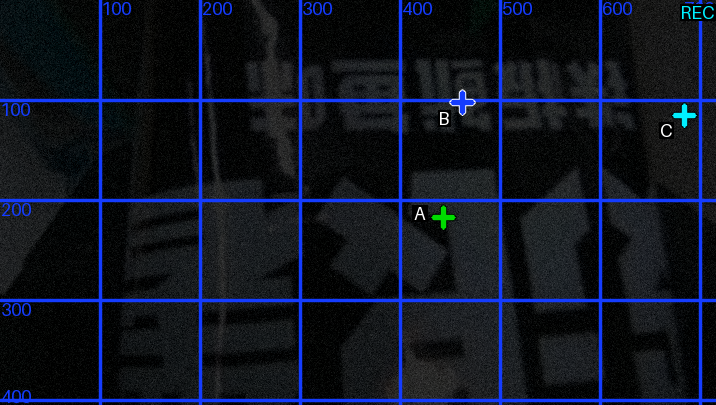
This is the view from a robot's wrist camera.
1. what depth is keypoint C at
17.5 cm from the camera.
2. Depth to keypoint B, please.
It's roughly 6.4 cm from the lens.
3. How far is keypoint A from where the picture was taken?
I'd say 6.2 cm.
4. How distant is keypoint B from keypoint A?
Close to 1.0 cm.
